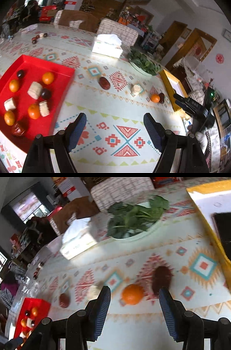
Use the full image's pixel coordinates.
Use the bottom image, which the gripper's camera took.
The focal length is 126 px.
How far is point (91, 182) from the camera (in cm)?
298.6
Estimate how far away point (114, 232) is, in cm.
33.8
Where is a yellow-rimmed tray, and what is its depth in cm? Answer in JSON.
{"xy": [203, 207], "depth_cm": 28.1}
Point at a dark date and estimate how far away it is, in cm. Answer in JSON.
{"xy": [162, 279], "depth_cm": 18.7}
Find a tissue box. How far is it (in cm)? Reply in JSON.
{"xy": [79, 236], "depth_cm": 39.0}
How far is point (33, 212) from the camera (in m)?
4.478
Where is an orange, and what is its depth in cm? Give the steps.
Location: (133, 296)
Edge pixels: (124, 287), (140, 301)
Size in the image = √((140 − 124)² + (301 − 287)²) = 21 px
Physical size ≈ 3.4 cm
Distance from the camera = focal length × physical size / size in the image = 126 × 3.4 / 21 = 20.4 cm
